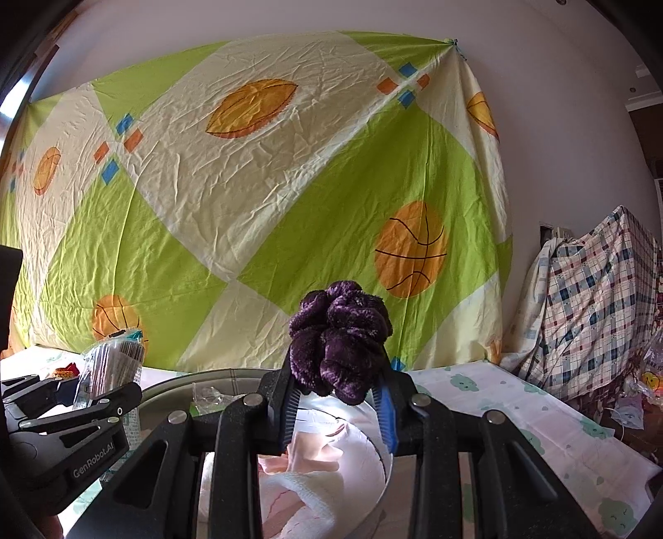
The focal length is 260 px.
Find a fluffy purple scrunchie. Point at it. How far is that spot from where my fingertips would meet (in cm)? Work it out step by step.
Where the fingertips would meet: at (336, 355), depth ~ 12.9 cm
Fluffy purple scrunchie: at (342, 326), depth ~ 11.0 cm
Forward = object depth - fingertip depth = 11.0 - 12.9 = -1.9 cm
Right of the fingertips ~ 0.2 cm
Down from the fingertips ~ -1.9 cm
Distance = sqrt(forward**2 + right**2 + down**2) = sqrt((-1.9)**2 + 0.2**2 + (-1.9)**2) = 2.7 cm
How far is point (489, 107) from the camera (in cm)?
38.3
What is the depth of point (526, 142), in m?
0.440
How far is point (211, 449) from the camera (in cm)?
6.3
